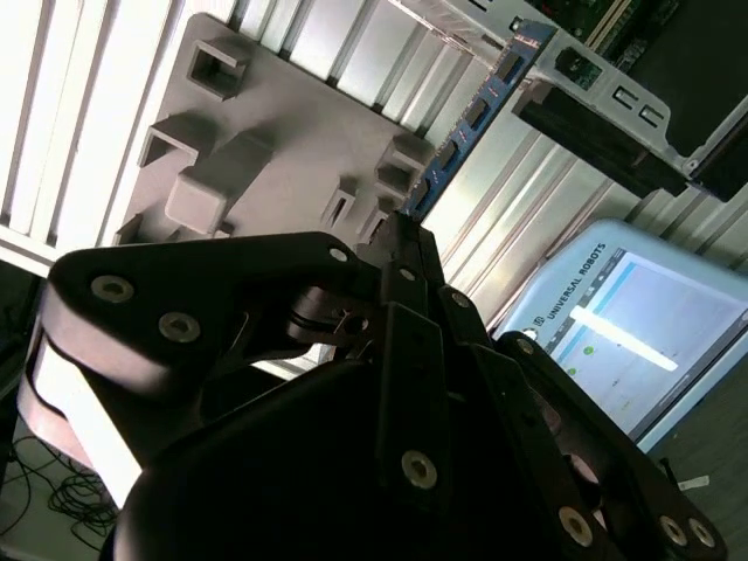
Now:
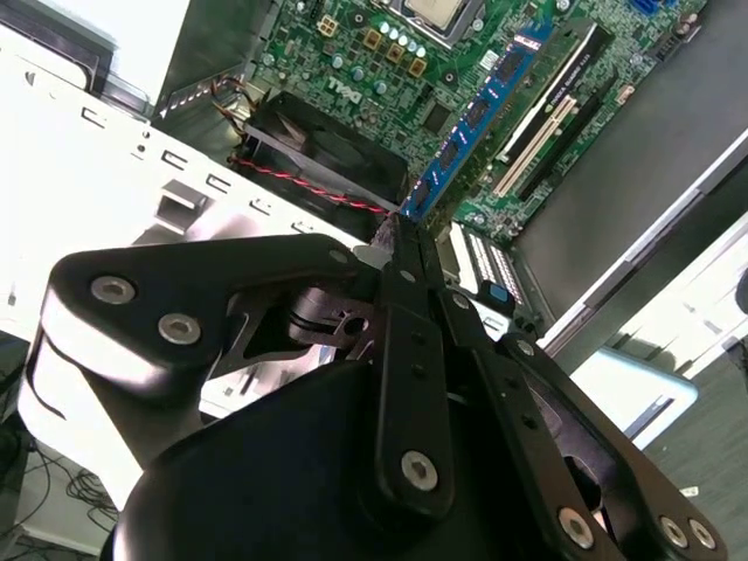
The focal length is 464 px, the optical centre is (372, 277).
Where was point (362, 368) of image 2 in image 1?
on the gripper
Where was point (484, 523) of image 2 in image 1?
on the gripper
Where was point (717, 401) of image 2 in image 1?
[727, 384]
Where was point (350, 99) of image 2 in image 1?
out of view
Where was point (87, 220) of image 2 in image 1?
[100, 106]
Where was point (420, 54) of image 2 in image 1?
out of view
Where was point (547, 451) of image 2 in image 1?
on the gripper
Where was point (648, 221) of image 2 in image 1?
out of view
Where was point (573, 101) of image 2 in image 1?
out of view
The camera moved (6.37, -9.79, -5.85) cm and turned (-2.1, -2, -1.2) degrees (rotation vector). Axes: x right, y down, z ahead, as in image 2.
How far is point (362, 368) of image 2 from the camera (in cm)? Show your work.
In image 1: it moves with the camera, so can't triangulate
Depth ≈ 8.8 cm
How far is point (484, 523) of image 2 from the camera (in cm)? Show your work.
In image 1: it moves with the camera, so can't triangulate
Depth ≈ 6.9 cm
